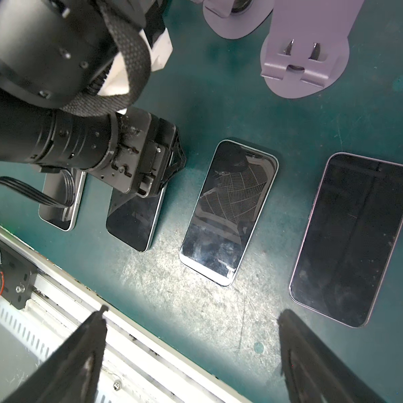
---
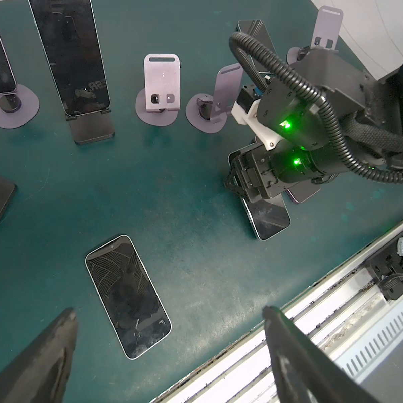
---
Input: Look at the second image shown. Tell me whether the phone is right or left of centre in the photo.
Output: left
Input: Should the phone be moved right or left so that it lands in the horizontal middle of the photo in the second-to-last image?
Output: left
